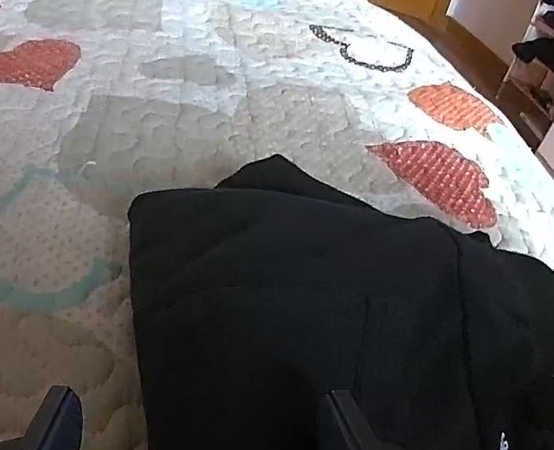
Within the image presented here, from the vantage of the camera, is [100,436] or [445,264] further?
[445,264]

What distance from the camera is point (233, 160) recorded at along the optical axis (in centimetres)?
26.7

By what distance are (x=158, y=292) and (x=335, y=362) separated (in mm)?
61

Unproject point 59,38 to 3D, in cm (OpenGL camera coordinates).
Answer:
(-16.5, 15.3, -34.2)

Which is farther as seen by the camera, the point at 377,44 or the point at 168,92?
the point at 377,44

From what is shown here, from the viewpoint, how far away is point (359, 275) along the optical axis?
0.547ft

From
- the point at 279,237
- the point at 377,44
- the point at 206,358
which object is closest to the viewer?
the point at 206,358

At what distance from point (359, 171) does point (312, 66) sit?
0.480 feet

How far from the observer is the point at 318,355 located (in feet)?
0.46

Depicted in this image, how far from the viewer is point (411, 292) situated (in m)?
0.17

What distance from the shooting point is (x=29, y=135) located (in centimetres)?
24.2

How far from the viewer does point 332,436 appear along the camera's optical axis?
0.343ft

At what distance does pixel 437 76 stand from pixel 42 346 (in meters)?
0.43

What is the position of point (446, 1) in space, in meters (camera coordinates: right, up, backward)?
(1.155, 1.474, -2.873)

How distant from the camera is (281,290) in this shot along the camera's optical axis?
0.15 metres

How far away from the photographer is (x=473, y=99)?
43.0cm

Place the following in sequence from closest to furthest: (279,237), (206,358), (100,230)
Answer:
(206,358)
(279,237)
(100,230)

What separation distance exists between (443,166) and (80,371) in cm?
26.6

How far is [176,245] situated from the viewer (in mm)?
169

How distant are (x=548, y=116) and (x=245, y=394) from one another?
2174 mm

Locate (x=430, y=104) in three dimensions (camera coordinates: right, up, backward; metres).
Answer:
(0.128, 0.100, -0.385)

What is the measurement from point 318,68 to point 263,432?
1.089 feet

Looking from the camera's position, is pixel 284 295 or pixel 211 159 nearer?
pixel 284 295
